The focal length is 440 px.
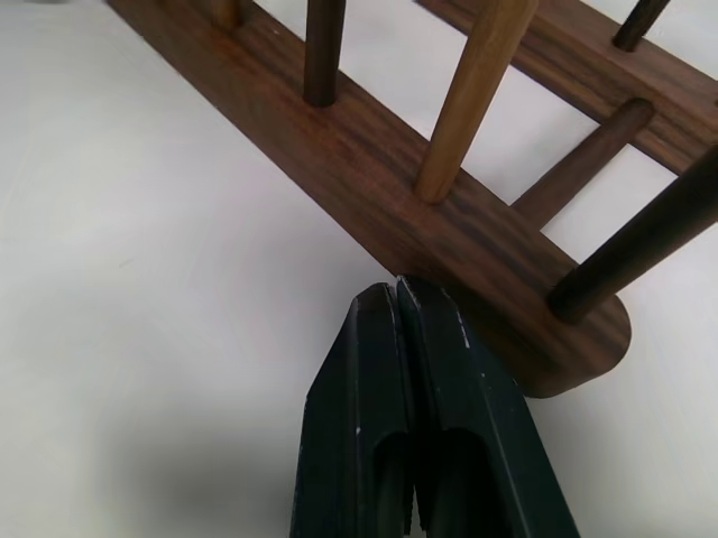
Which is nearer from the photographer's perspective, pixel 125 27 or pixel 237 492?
pixel 237 492

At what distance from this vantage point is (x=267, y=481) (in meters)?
0.090

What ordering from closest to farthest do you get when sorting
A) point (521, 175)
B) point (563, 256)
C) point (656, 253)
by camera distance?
point (656, 253) → point (563, 256) → point (521, 175)

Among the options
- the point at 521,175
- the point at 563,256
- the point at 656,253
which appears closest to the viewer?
the point at 656,253

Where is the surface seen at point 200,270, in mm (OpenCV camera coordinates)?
(-38, 0, 111)

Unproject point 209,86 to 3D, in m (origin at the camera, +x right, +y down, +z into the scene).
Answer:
(-0.044, -0.056, 0.135)

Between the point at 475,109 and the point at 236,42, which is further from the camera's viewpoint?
the point at 236,42

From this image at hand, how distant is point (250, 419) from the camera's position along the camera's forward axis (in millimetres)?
96

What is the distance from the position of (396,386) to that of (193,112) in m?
0.112

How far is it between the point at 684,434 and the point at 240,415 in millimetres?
103

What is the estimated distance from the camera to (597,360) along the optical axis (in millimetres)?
92

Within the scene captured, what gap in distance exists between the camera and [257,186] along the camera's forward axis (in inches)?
4.89

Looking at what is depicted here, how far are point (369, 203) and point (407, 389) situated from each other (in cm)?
5.6

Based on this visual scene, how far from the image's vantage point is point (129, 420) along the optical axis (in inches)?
3.64

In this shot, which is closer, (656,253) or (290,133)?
(656,253)

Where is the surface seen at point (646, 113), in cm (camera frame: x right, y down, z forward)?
(10.1, -5.4, 15.2)

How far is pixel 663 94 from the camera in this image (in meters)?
0.149

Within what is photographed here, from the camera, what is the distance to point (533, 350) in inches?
3.70

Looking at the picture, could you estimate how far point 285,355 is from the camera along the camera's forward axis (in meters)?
0.103

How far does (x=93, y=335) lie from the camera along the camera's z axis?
3.94 inches

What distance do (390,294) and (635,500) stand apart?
0.072m

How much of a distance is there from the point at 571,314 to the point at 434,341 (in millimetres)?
40

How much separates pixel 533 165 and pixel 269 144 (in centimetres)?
8.6
